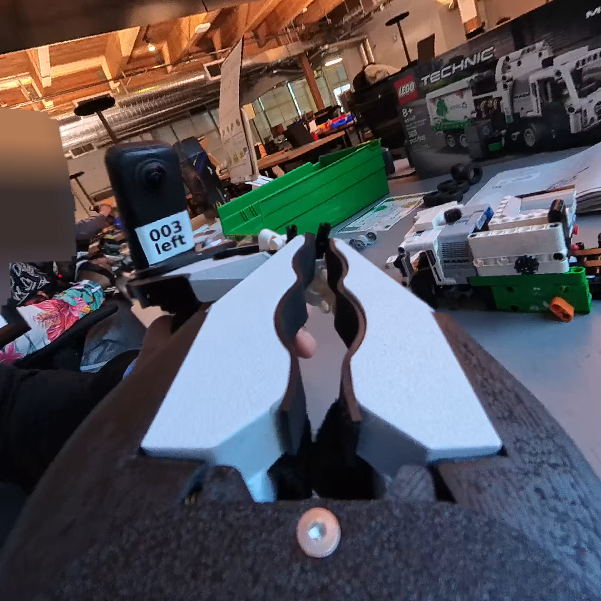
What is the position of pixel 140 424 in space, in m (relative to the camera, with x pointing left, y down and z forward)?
(0.029, 0.023, 0.072)

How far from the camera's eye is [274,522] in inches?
2.08

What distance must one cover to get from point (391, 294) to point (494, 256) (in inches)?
6.95

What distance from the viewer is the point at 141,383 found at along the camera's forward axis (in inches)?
3.14

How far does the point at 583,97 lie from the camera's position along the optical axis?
454 mm

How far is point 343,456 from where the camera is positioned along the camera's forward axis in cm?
19.3

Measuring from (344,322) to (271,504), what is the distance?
59 millimetres

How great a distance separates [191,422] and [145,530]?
0.020 m

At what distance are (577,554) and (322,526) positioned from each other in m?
0.035

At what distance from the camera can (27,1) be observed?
315.6cm

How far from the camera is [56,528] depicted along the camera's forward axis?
0.058 meters

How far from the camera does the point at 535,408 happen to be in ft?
0.226

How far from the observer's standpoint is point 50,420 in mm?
349

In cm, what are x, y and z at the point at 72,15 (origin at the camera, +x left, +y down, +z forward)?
(203.8, -260.2, 332.4)

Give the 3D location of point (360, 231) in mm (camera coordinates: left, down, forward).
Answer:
(-98, -109, 558)

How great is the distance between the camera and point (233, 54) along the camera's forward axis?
121.4 centimetres
